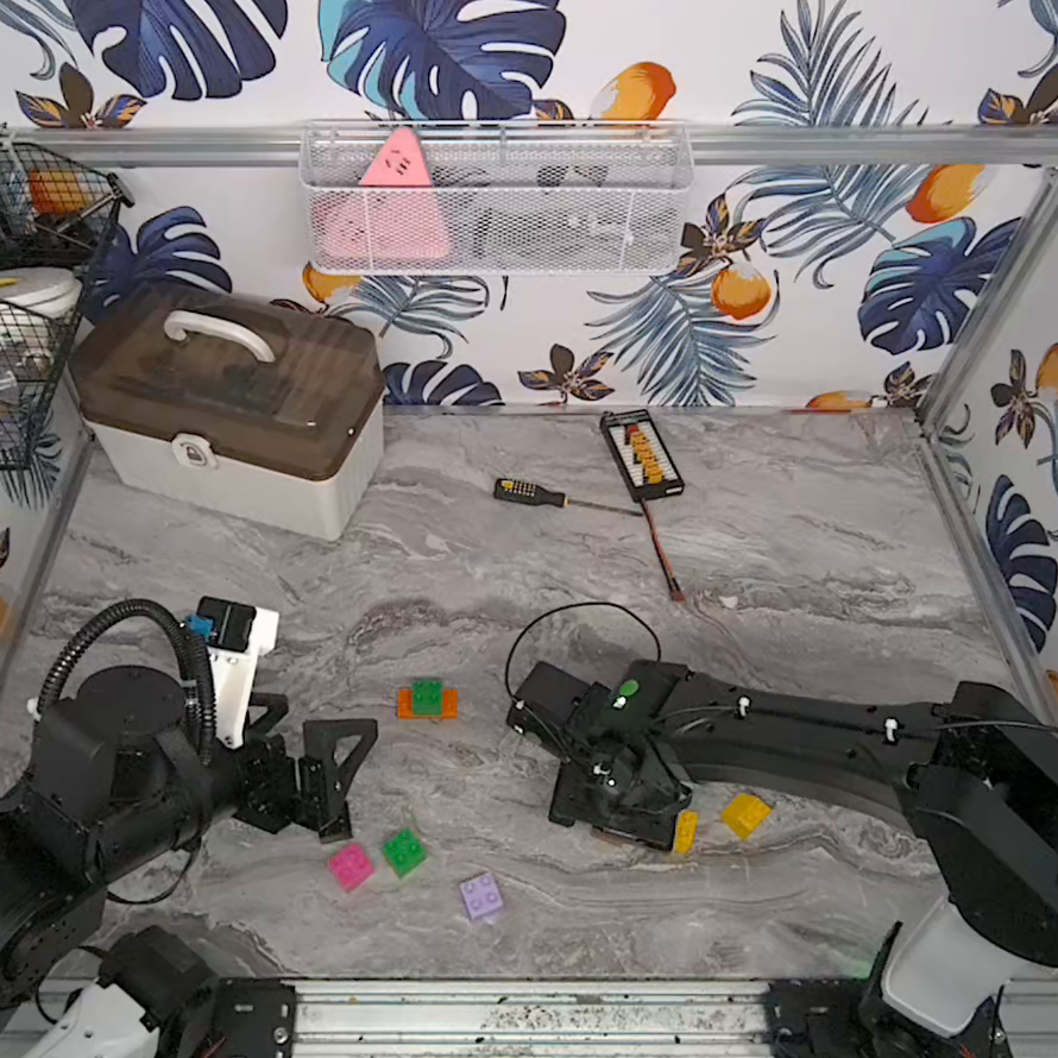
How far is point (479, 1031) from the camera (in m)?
0.770
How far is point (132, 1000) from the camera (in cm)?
64.3
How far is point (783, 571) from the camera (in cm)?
107.3
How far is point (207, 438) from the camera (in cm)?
99.6
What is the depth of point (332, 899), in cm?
83.4
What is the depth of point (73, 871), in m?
0.474
